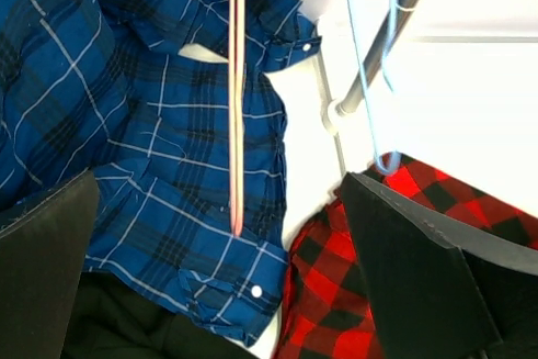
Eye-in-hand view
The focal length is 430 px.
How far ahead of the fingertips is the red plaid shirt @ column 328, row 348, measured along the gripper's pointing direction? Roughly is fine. Estimated 48mm.
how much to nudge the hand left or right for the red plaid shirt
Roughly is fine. I'd say 122mm right.
